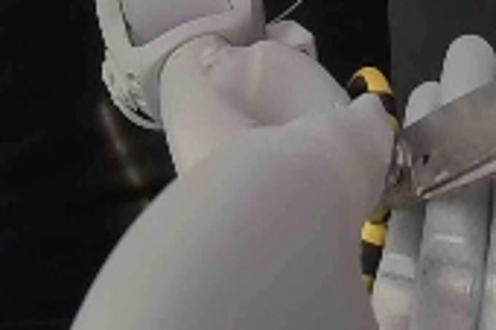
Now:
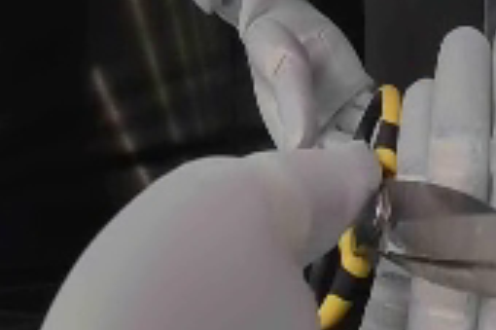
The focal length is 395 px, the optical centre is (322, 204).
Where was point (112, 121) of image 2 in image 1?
[118, 154]
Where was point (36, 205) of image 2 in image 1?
[41, 240]
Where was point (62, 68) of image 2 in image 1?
[70, 99]
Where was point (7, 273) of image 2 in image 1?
[10, 309]
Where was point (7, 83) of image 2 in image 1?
[12, 113]
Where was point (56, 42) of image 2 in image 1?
[64, 72]
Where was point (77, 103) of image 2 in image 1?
[84, 135]
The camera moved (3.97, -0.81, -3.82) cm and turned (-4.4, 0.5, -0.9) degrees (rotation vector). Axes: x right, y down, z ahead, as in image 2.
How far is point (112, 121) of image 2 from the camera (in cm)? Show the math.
Match in image 1: (118, 154)
Lens distortion: too large to triangulate
Depth ≈ 124.4 cm
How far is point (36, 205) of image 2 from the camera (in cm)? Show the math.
Match in image 1: (41, 240)
Lens distortion: too large to triangulate
Depth ≈ 126.1 cm
